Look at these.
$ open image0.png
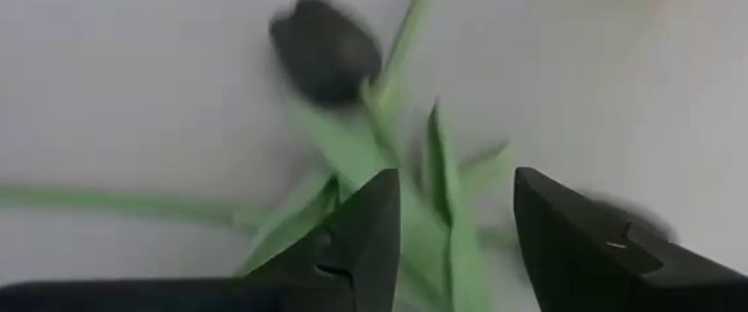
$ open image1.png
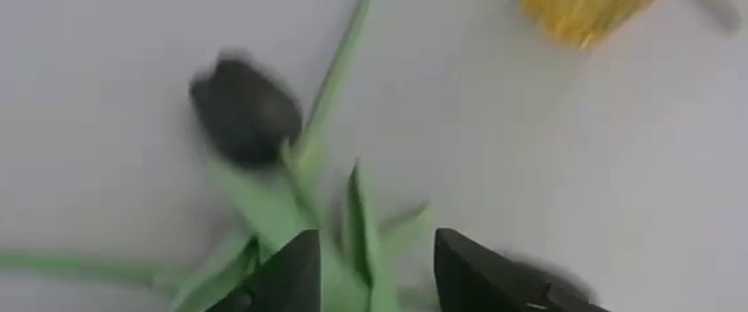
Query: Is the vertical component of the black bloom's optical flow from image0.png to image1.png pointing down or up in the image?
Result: down
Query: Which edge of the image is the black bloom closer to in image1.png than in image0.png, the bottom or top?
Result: bottom
